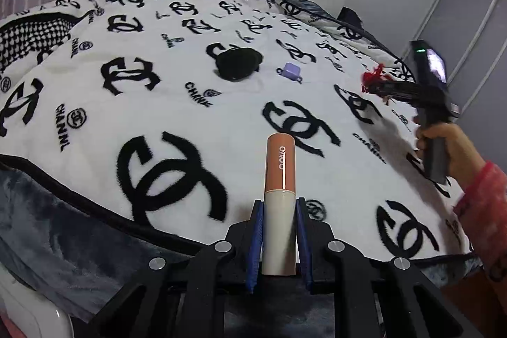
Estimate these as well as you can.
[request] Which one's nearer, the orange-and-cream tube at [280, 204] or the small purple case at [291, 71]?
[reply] The orange-and-cream tube
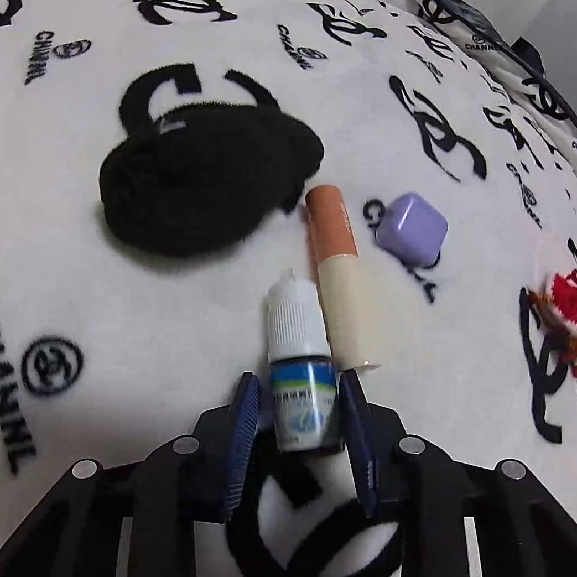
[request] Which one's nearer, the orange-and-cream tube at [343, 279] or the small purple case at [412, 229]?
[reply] The orange-and-cream tube
